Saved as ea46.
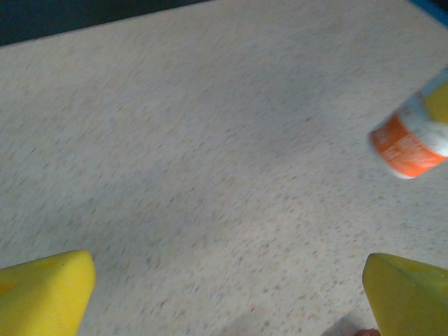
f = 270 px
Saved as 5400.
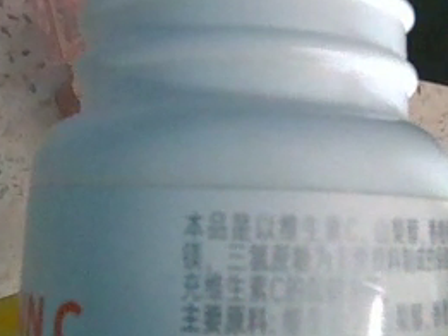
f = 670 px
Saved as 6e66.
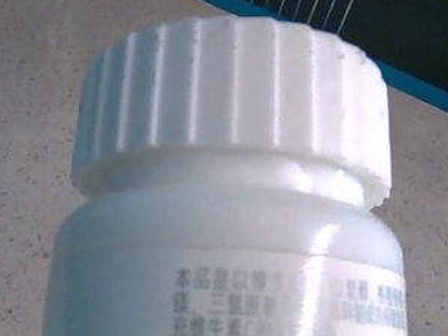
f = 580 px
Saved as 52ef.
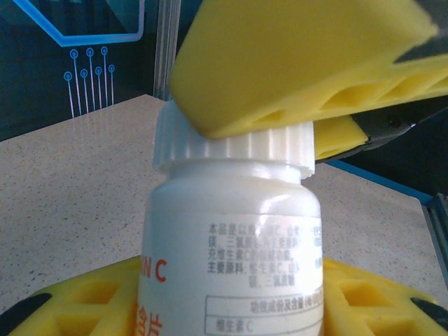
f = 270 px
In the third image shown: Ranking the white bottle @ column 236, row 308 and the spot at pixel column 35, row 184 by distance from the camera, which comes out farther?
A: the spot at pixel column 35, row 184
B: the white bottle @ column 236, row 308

A

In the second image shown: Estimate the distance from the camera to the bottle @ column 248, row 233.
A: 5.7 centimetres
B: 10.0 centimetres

A

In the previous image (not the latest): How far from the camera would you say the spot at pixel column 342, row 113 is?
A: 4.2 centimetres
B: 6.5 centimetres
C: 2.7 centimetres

B

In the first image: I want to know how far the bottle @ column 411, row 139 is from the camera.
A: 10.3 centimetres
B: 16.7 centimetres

B

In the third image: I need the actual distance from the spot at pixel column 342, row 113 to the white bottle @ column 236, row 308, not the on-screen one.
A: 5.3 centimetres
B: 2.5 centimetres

B

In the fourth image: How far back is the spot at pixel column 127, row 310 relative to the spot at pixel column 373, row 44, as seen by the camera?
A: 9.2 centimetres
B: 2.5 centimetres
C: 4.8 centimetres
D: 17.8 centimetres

B

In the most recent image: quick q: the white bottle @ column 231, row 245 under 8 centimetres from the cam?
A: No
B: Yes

B

